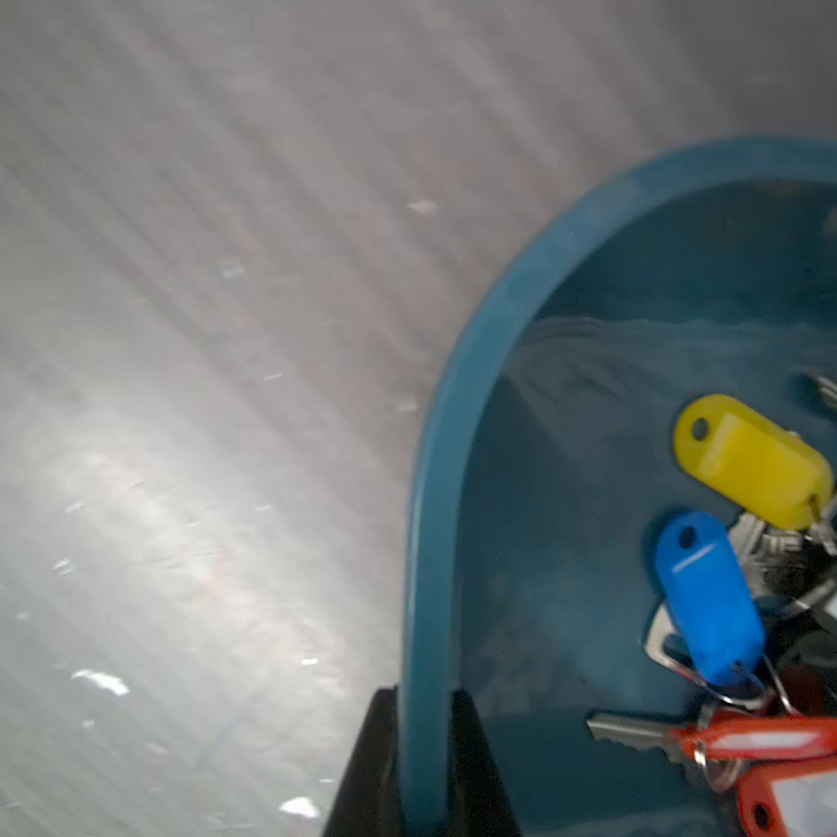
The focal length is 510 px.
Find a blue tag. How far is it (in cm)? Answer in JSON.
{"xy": [709, 598], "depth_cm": 15.0}
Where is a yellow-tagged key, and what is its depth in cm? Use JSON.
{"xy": [740, 453], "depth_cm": 14.9}
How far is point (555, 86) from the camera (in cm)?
14.4
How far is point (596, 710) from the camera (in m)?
0.16
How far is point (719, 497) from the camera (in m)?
0.16
